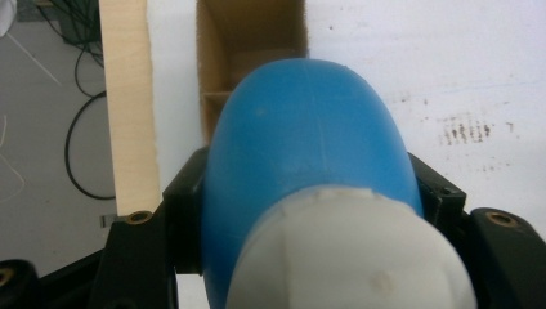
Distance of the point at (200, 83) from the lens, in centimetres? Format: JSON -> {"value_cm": 25.1}
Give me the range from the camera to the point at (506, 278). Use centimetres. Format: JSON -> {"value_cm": 6.2}
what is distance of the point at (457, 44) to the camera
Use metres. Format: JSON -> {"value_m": 0.398}
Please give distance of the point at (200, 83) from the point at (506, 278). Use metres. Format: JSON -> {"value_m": 0.241}
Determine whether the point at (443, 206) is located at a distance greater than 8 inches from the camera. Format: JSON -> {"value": false}
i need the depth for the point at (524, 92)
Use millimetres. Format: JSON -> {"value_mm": 393}
